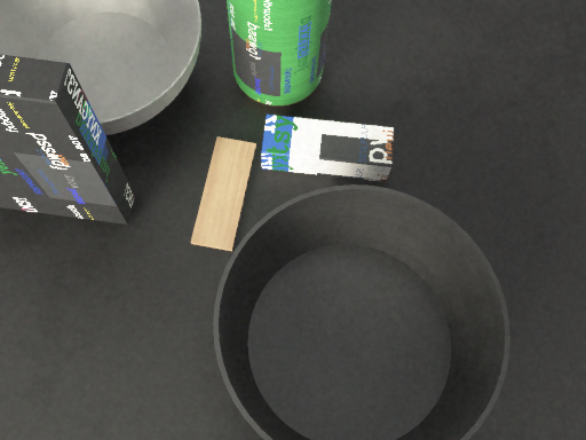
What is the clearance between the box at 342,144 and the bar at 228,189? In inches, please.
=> 0.2
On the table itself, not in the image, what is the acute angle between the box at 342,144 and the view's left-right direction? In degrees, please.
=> 6
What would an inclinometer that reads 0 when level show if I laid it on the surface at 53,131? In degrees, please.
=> 90
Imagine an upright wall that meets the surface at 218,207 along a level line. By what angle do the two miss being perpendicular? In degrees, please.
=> 0
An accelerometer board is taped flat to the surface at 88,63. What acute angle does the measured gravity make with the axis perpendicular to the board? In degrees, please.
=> 0
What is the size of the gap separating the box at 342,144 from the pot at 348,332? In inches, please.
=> 1.2
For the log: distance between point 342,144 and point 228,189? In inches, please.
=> 2.6
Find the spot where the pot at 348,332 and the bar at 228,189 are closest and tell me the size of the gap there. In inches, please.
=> 0.9
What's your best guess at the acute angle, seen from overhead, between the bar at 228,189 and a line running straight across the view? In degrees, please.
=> 80
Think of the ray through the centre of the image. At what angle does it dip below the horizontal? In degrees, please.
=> 69
